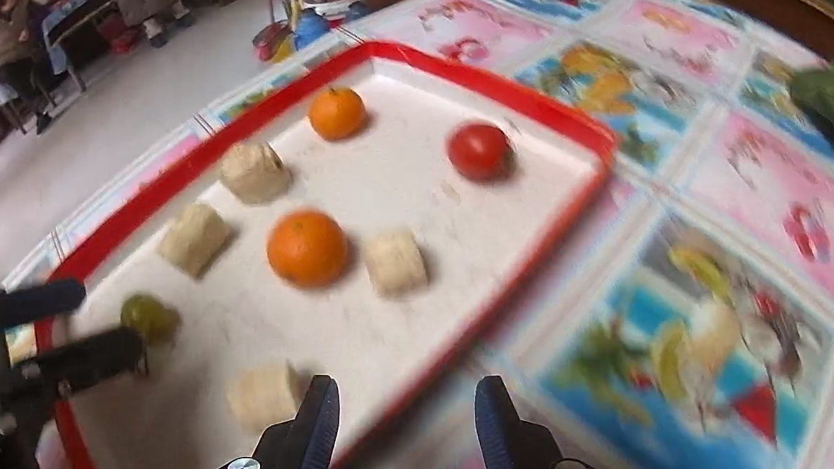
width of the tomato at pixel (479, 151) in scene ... 3.2 centimeters.
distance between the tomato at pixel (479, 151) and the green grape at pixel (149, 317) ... 18.1 centimeters.
